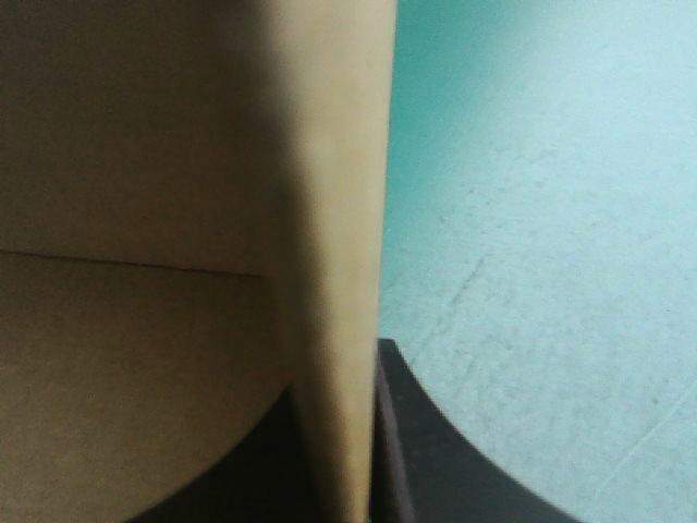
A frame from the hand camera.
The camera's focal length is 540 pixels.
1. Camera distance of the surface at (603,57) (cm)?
29.6 cm
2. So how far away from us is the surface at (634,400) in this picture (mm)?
199 mm
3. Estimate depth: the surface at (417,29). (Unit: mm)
308 mm
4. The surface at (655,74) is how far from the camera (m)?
0.289 m
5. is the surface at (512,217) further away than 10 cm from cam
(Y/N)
Y
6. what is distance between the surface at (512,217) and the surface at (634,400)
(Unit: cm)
8.7 cm
